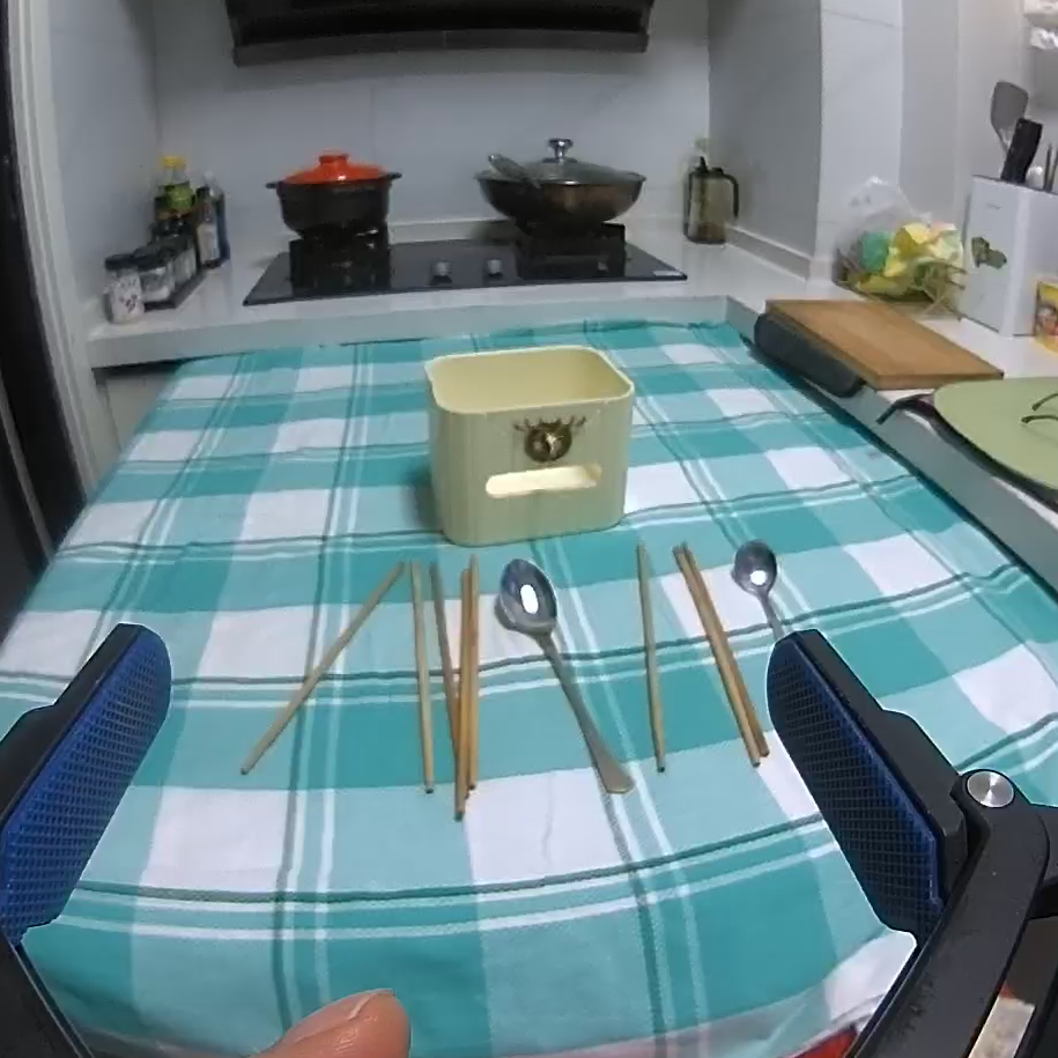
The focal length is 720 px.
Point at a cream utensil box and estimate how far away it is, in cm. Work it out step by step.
Location: (531, 430)
Edges: (432, 451), (629, 439)
Apparent size = √((629 − 432)² + (451 − 439)²) = 197 px
True size ≈ 16.1 cm
Distance = focal length × true size / apparent size = 720 × 16.1 / 197 = 58.8 cm
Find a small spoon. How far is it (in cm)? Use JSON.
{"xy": [756, 571], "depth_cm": 53.0}
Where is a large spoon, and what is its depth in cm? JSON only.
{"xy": [525, 597], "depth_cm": 49.6}
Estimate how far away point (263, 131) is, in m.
1.45
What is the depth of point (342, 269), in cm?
124.3
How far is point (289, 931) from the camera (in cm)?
28.0
